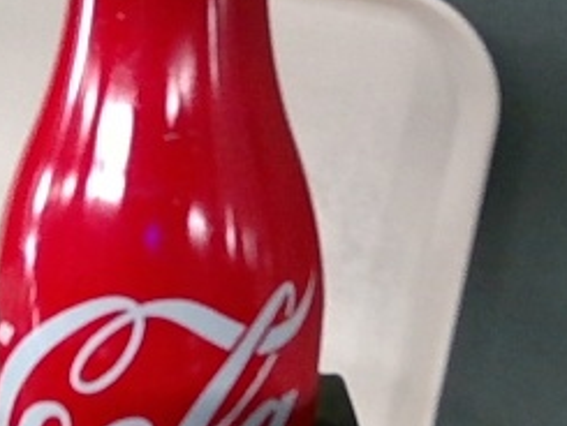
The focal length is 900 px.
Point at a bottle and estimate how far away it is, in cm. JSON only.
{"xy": [156, 285], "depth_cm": 11.1}
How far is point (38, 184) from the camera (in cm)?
11.9
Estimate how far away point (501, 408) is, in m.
0.26
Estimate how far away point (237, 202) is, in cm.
11.3
